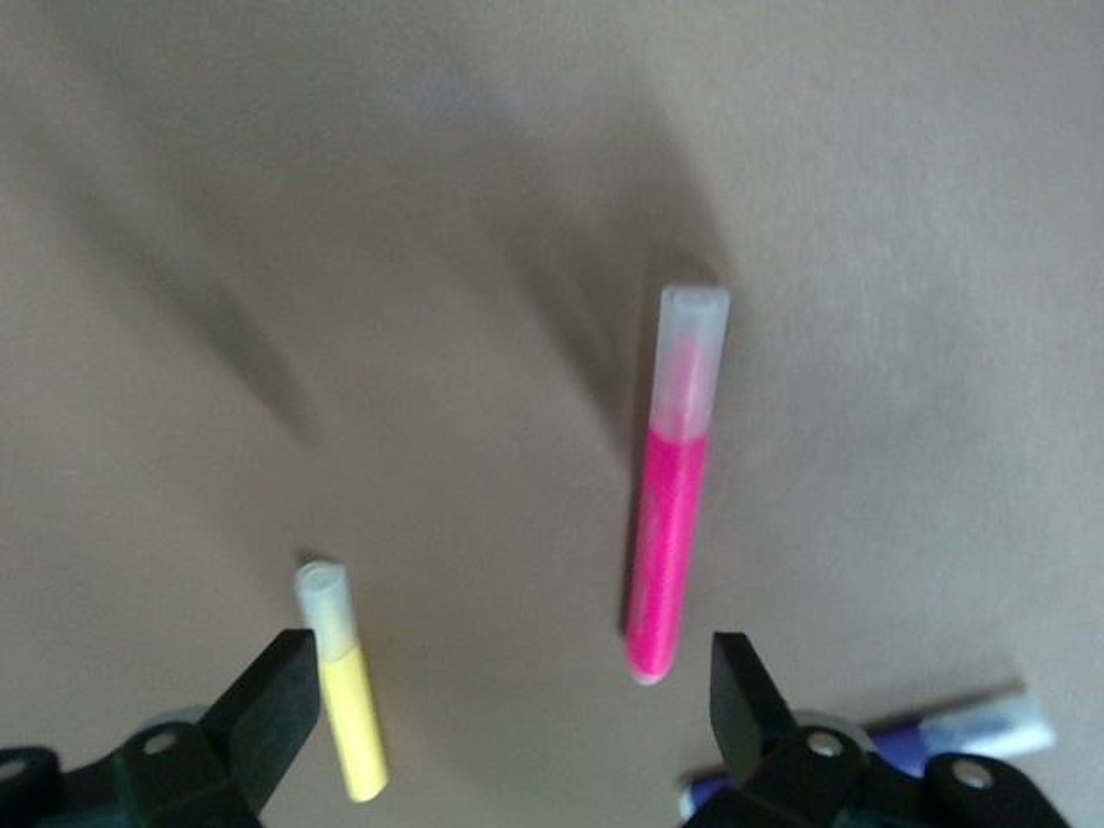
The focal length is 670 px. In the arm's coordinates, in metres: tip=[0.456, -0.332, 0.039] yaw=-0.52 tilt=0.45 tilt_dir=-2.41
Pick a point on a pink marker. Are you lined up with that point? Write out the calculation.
Pink marker: at (692, 309)
Going straight down, the gripper lands at: (545, 548)
Gap right in the image ≈ 0.038 m
Gap up in the image ≈ 0.081 m
Image right, in the arm's axes = (cos(yaw), sin(yaw)) = (cos(-0.52), sin(-0.52)) = (0.868, -0.497)
Image up, in the arm's axes = (-sin(yaw), cos(yaw)) = (0.497, 0.868)
Move = gap right · image right + gap up · image up = 0.038 · (0.868, -0.497) + 0.081 · (0.497, 0.868) = (0.073, 0.051) m
New position = tip + move = (0.456, -0.332) + (0.073, 0.051) = (0.529, -0.281) m
Distance to move = √(0.073² + 0.051²) = 0.089 m
Lined up (within 0.02 m)? 0.089 ≥ 0.02, so no
